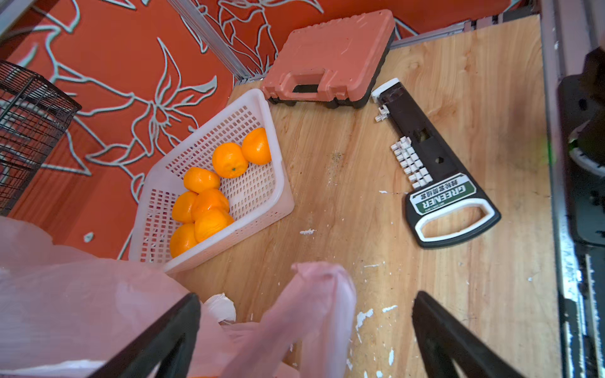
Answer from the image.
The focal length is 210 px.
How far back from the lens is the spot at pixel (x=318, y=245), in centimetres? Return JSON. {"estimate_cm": 34.5}
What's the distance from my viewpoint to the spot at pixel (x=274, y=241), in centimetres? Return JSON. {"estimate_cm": 38.7}
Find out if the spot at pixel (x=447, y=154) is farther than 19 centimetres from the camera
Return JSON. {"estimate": true}
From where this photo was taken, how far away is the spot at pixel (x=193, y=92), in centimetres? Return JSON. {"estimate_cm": 63.1}
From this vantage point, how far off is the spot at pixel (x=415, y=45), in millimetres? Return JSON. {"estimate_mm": 409}
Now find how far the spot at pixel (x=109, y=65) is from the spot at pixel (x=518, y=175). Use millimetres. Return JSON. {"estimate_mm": 762}
